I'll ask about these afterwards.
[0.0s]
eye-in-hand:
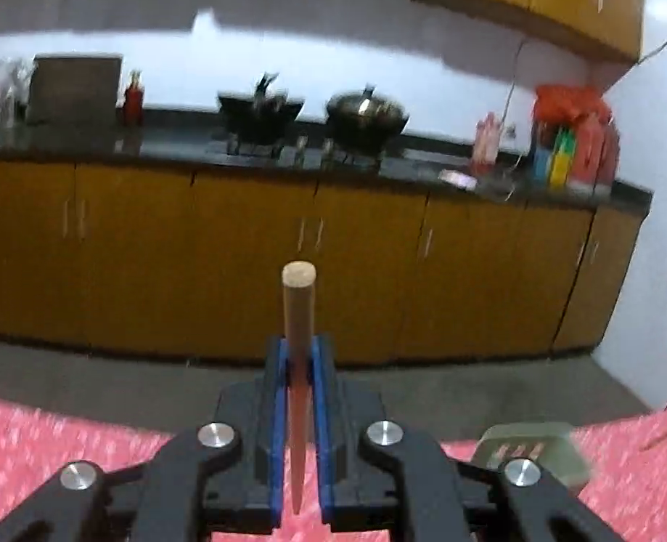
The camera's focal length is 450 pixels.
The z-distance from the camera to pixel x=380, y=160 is 1.6 m.
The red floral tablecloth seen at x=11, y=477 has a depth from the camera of 0.3 m.
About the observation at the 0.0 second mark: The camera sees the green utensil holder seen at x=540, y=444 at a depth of 0.3 m.
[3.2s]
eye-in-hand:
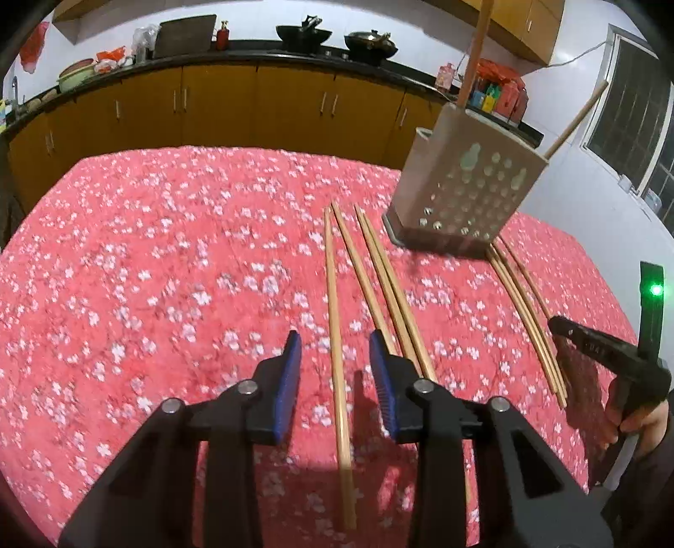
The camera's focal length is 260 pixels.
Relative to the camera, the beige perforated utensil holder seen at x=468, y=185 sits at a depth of 0.2 m.
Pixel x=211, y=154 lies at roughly 0.3 m from the camera.
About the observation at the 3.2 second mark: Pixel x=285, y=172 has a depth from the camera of 0.3 m.
